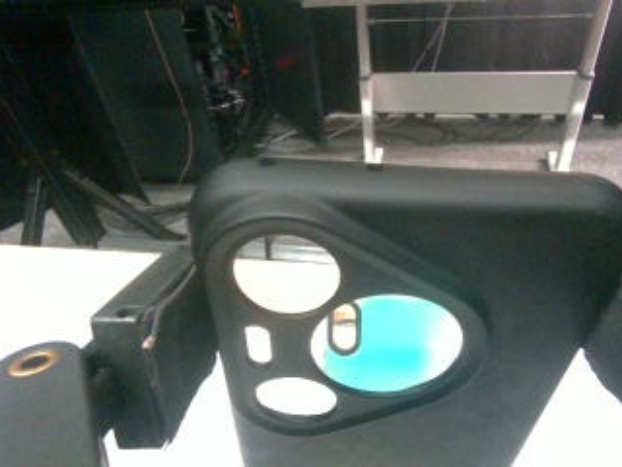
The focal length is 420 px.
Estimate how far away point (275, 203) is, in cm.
6.8
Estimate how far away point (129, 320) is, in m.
0.07
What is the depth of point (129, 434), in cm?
7.4
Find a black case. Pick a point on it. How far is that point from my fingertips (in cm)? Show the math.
Where the fingertips would meet: at (386, 257), depth ~ 11.2 cm
Black case: at (506, 246), depth ~ 7.1 cm
Forward = object depth - fingertip depth = 7.1 - 11.2 = -4.1 cm
Right of the fingertips ~ 1.7 cm
Down from the fingertips ~ -0.4 cm
Distance = sqrt(forward**2 + right**2 + down**2) = sqrt((-4.1)**2 + 1.7**2 + (-0.4)**2) = 4.5 cm
